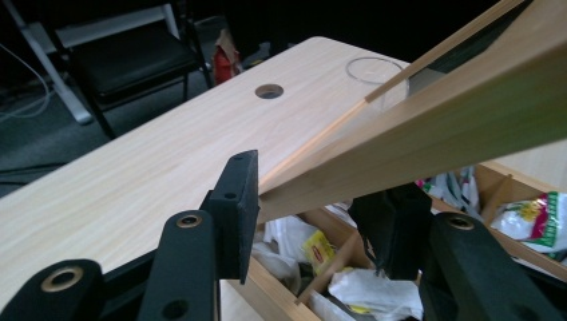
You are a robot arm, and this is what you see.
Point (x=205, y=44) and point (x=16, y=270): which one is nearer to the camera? point (x=16, y=270)
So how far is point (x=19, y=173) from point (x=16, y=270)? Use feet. 4.3 ft
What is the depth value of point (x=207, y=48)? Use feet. 6.6 ft
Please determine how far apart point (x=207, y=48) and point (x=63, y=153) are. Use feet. 3.7 ft
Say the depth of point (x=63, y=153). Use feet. 4.3 ft
